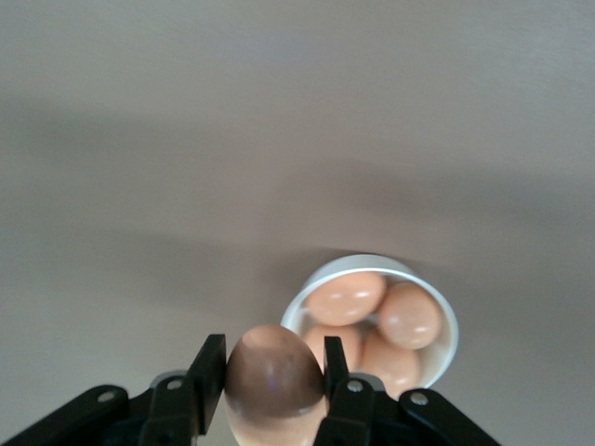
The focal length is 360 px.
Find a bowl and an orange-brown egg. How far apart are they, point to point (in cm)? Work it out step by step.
Bowl: pixel (437, 357), depth ≈ 26.2 cm
Orange-brown egg: pixel (395, 364), depth ≈ 25.5 cm
Gap across the image ≈ 3.3 cm
Depth gap = 26.2 − 25.5 = 0.7 cm
Straight-line distance = √(gap across the image² + depth gap²) = √(3.3² + 0.7²) = 3.4 cm
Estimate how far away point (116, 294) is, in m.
0.305
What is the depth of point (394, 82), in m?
0.229
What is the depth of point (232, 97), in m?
0.239
